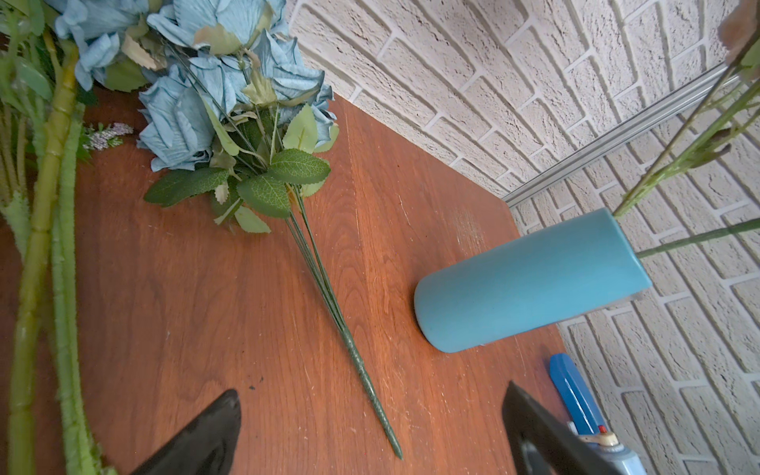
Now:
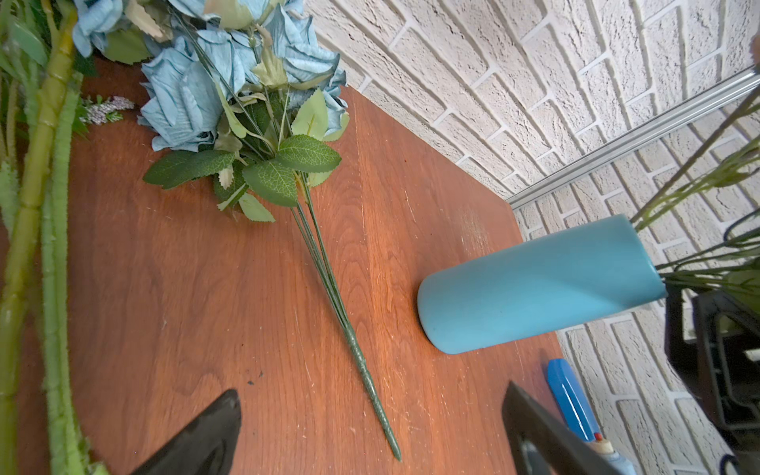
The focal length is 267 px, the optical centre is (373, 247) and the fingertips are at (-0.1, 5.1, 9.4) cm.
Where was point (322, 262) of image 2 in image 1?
[318, 268]
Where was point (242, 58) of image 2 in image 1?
[232, 81]
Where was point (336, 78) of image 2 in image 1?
[323, 93]
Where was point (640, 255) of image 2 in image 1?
[623, 248]
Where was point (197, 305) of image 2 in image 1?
[199, 315]
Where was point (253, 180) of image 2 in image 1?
[247, 194]
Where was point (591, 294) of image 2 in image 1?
[581, 287]
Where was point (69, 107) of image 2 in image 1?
[73, 136]
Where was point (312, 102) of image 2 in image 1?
[301, 117]
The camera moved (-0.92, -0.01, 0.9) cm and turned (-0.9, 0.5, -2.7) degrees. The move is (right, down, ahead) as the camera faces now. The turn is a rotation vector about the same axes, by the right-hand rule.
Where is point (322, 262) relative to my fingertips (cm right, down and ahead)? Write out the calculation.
Same point in image 1: (318, 268)
Lens distortion: small
Without the rotation = (318, 268) rotated by (0.9, -0.5, 2.7) degrees = (315, 261)
Parallax in x = 315 - 322 = -7 px, too small to triangulate
Depth by eye ≈ 26.4 cm
Right of the camera = (x - centre x) * depth / focal length = (322 - 373) * 26.4 / 267 = -5.0 cm
Down from the camera = (y - centre y) * depth / focal length = (262 - 247) * 26.4 / 267 = 1.5 cm
Offset = (right, down, depth) - fingertips = (-5.0, 1.5, 26.4) - (-0.1, 5.1, 9.4) = (-4.9, -3.6, 17.0) cm
Between the fingers? no
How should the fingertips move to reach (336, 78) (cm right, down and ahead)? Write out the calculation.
Same point in image 1: (323, 93)
Lens distortion: small
Without the rotation = (323, 93) rotated by (0.9, -0.5, 2.7) degrees = (328, 85)
Parallax in x = 328 - 336 = -8 px, too small to triangulate
Depth by eye ≈ 22.5 cm
Right of the camera ≈ -3.1 cm
Down from the camera ≈ -13.4 cm
Offset = (right, down, depth) - fingertips = (-3.1, -13.4, 22.5) - (-0.1, 5.1, 9.4) = (-3.0, -18.5, 13.1) cm
Between the fingers? no
